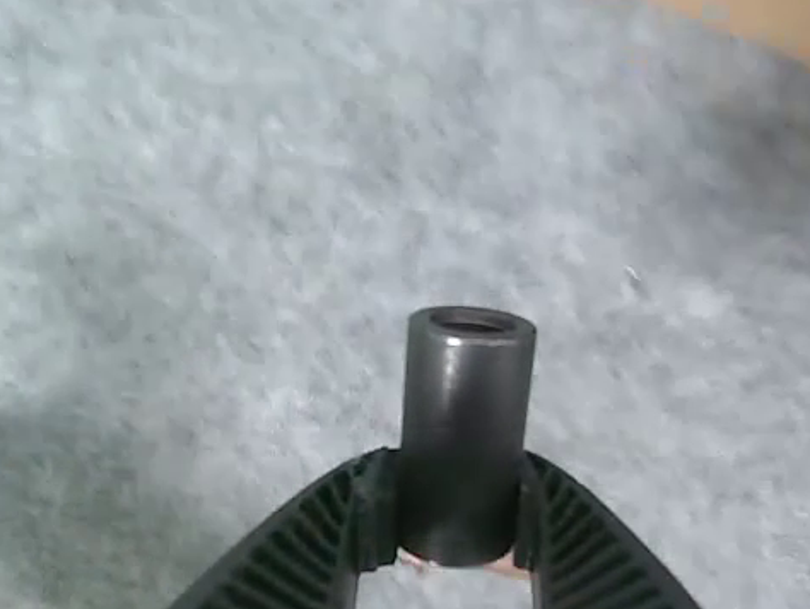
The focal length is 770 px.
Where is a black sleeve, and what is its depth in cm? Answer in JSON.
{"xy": [469, 418], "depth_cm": 11.7}
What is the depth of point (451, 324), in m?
0.12
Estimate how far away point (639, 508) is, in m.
0.24
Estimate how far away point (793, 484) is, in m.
0.24
